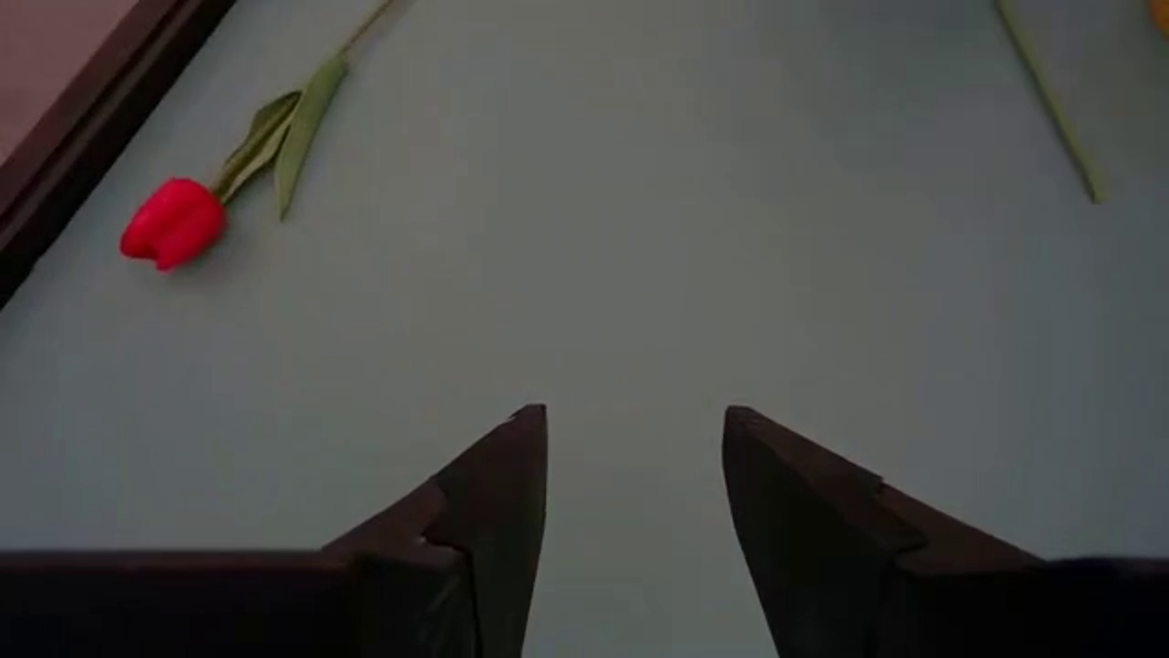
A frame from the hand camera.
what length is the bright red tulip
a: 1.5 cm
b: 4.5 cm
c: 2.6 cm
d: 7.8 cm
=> b
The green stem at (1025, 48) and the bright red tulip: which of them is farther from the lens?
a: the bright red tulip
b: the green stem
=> b
